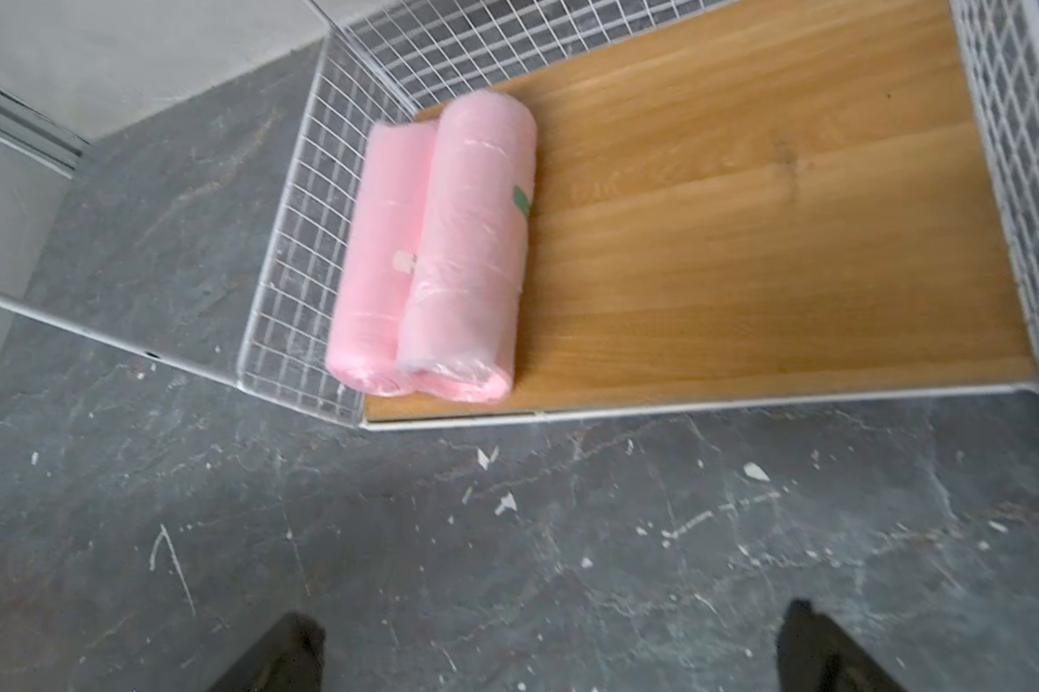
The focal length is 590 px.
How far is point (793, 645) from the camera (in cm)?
9.2
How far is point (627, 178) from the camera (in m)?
0.29
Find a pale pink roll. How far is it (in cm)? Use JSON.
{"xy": [473, 248], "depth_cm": 25.3}
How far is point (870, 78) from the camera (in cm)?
24.6
